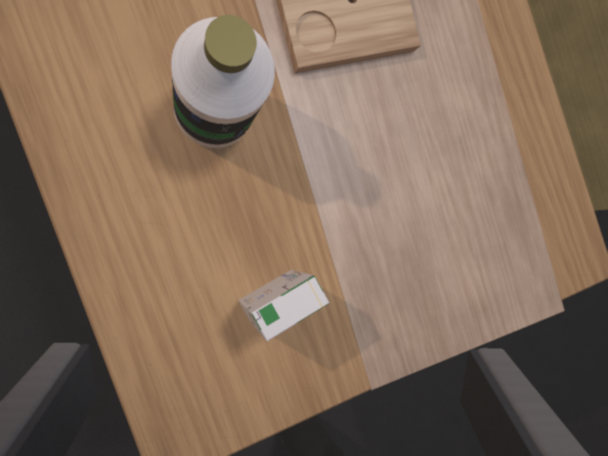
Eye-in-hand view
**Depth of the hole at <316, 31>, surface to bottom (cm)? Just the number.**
0.5

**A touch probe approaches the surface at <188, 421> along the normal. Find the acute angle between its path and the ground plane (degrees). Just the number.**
90

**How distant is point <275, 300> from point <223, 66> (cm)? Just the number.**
16.5

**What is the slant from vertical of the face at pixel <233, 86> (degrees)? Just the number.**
35

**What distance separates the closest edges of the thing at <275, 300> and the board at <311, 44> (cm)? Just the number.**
17.8

